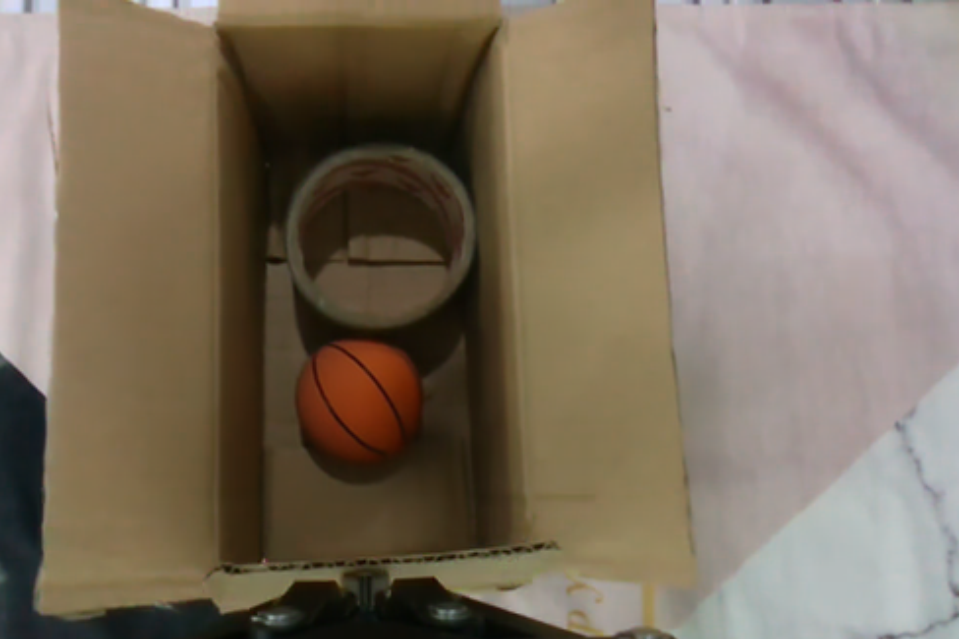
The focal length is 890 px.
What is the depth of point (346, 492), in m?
0.44
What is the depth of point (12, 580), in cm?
43.6
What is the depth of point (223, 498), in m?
0.31
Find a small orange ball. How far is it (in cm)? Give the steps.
Pixel: (360, 386)
Edge pixels: (297, 402), (421, 402)
Size in pixels = 421 - 297 = 124 px
True size: about 5.7 cm
Depth = focal length * true size / size in pixels = 890 * 5.7 / 124 = 40.9 cm
